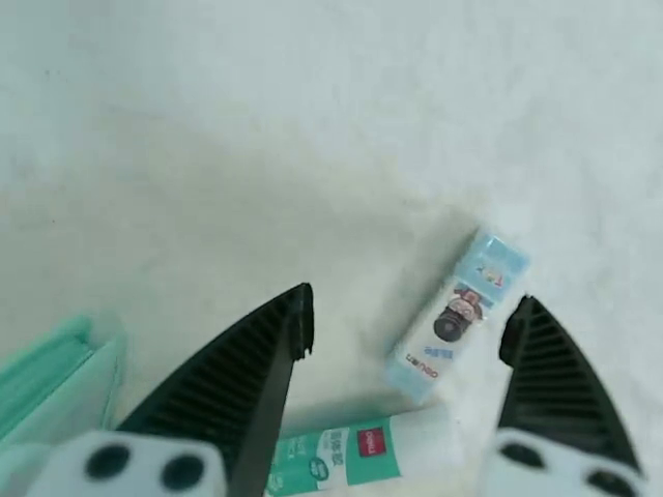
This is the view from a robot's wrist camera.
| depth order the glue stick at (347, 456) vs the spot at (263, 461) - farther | the glue stick at (347, 456) |
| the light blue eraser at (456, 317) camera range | 14.9 cm |
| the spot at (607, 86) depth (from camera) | 13.9 cm |
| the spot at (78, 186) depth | 17.0 cm |
